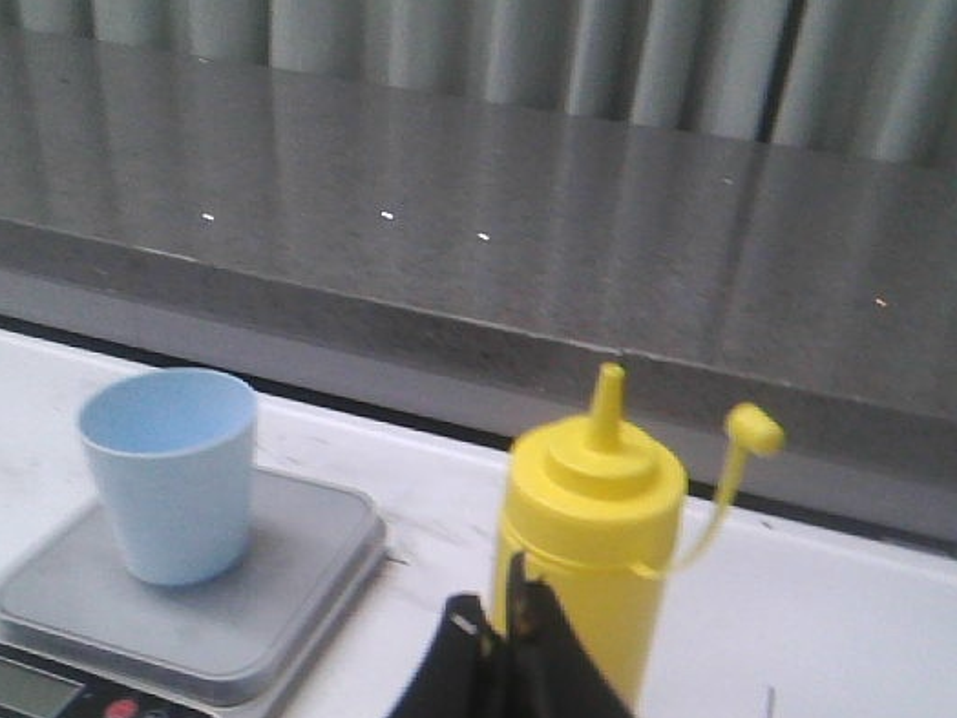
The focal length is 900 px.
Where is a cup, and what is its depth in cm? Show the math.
Pixel: (168, 435)
Edge pixels: (168, 369), (168, 583)
Span in pixels = 583 - 369 = 214 px
Actual span ≈ 9.7 cm
Depth = focal length * actual span / span in pixels = 900 * 9.7 / 214 = 40.8 cm
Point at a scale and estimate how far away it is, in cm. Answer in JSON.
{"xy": [103, 698], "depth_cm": 37.6}
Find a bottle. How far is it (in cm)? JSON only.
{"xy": [594, 497], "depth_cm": 28.8}
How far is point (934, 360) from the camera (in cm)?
55.4
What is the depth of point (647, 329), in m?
0.563
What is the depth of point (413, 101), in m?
1.104
